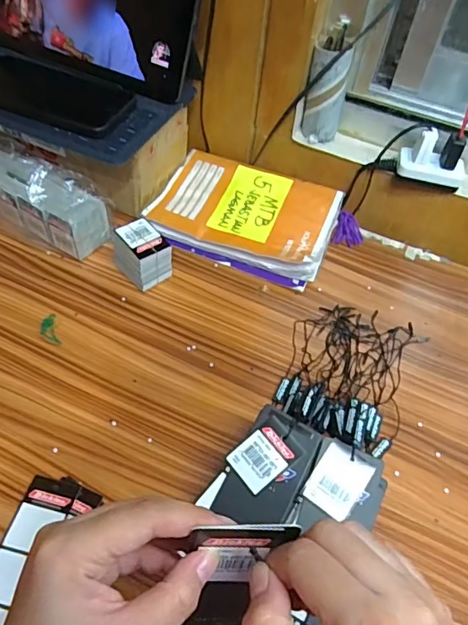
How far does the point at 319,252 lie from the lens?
0.551 metres

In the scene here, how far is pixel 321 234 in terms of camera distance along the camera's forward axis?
1.847ft

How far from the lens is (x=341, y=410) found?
0.433m

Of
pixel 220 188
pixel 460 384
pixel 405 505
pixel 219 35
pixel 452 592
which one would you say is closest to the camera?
pixel 452 592

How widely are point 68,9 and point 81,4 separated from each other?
0.058 ft

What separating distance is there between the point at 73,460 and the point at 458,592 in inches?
12.16

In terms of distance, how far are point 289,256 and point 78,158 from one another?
10.11 inches

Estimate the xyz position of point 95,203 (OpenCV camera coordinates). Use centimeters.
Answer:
(-14.5, -11.4, 51.1)

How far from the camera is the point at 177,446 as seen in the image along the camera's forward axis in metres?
0.411

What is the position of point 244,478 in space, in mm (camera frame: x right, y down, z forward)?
(8, 123, 362)

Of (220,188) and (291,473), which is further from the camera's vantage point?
(220,188)

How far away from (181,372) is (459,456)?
0.257 m

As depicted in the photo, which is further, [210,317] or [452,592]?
[210,317]

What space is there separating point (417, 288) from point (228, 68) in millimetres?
328

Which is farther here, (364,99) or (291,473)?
(364,99)

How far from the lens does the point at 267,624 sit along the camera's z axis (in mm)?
186

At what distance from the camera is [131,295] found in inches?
20.13

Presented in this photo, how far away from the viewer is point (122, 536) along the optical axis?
20.3cm

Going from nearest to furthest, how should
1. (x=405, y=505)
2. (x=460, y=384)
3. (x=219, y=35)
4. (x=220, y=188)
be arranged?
(x=405, y=505)
(x=460, y=384)
(x=219, y=35)
(x=220, y=188)

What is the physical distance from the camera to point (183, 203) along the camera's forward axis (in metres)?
0.585

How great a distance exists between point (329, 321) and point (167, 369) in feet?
0.572

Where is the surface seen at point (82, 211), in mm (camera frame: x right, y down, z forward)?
(-154, -103, 500)

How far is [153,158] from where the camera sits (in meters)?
0.544
